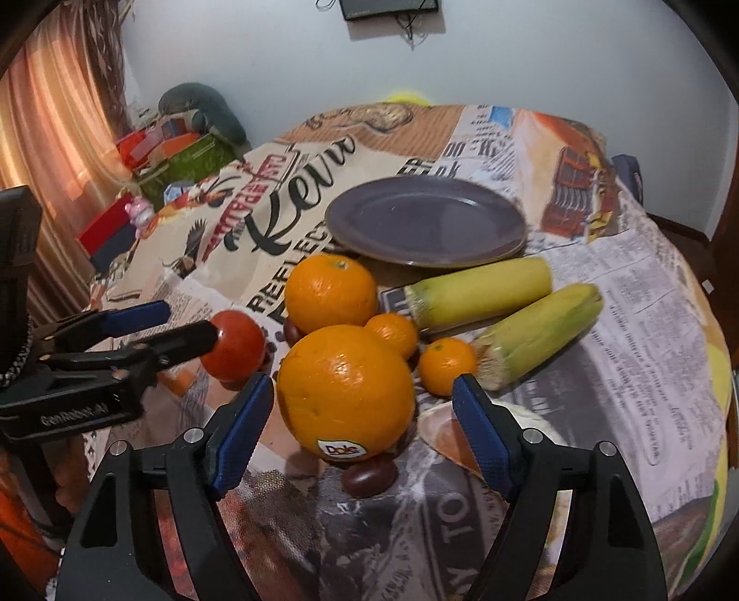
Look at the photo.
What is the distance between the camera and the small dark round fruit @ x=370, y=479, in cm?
Approximately 11.8 cm.
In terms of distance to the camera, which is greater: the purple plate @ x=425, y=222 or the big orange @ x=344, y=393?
The purple plate.
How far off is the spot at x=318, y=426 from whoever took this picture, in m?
Approximately 0.112 m.
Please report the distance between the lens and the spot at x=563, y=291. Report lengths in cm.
Approximately 15.9 cm.
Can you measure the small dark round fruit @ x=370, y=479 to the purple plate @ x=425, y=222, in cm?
Approximately 23.2 cm.
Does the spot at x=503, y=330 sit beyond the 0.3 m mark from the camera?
No.
